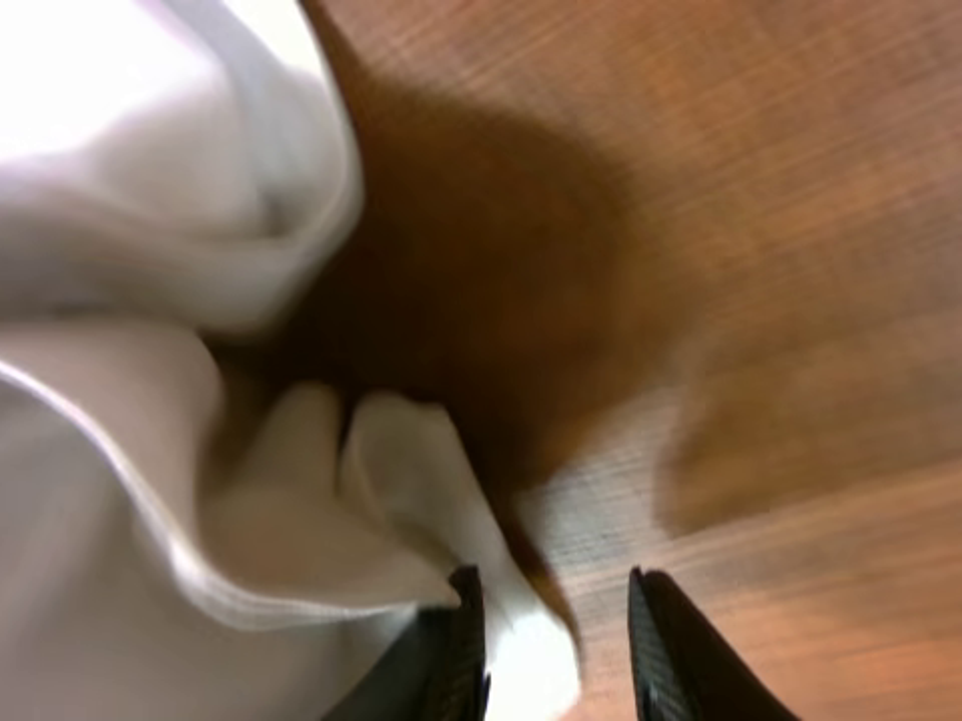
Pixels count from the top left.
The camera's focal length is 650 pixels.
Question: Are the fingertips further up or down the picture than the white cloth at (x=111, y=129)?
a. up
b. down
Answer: b.

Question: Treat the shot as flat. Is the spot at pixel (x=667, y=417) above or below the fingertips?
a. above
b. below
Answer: a.

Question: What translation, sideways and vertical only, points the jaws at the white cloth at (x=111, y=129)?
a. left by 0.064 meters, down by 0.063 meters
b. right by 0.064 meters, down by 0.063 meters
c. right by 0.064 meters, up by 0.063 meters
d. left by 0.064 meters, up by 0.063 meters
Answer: d.

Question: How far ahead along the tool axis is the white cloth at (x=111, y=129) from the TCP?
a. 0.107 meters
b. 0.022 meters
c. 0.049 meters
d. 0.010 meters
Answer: b.

